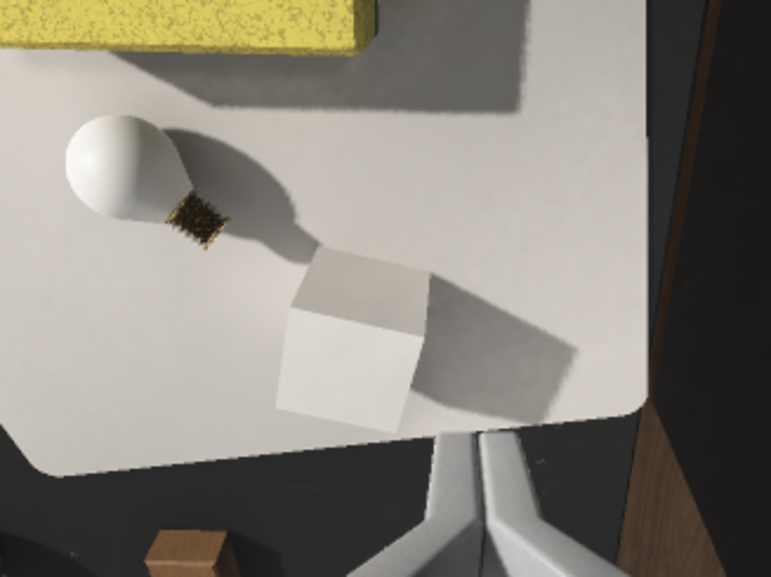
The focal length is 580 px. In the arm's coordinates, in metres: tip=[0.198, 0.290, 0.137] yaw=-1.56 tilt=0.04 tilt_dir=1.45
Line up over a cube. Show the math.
Cube: pixel (354, 340)
Where the gripper would land: (468, 259)
Error right in the image ≈ -0.034 m
Error up in the image ≈ -0.007 m
Image right, in the arm's axes = (cos(yaw), sin(yaw)) = (cos(-1.56), sin(-1.56)) = (0.011, -1.000)
Image up, in the arm's axes = (-sin(yaw), cos(yaw)) = (1.000, 0.011)
Move = error right · image right + error up · image up = -0.034 · (0.011, -1.000) + (-0.007) · (1.000, 0.011) = (-0.007, 0.034) m
Target = tip + move = (0.198, 0.290) + (-0.007, 0.034) = (0.191, 0.324) m
Distance to move = √((-0.007)² + 0.034²) = 0.035 m
Lined up before moving (within 0.02 m)? 0.035 ≥ 0.02, so no
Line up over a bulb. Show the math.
Bulb: pixel (137, 177)
Where the gripper would land: (468, 259)
Error right in the image ≈ -0.095 m
Error up in the image ≈ 0.037 m
Image right, in the arm's axes = (cos(yaw), sin(yaw)) = (cos(-1.56), sin(-1.56)) = (0.011, -1.000)
Image up, in the arm's axes = (-sin(yaw), cos(yaw)) = (1.000, 0.011)
Move = error right · image right + error up · image up = -0.095 · (0.011, -1.000) + 0.037 · (1.000, 0.011) = (0.036, 0.095) m
Target = tip + move = (0.198, 0.290) + (0.036, 0.095) = (0.234, 0.385) m
Distance to move = √(0.036² + 0.095²) = 0.102 m
Lined up before moving (within 0.02 m)? 0.102 ≥ 0.02, so no
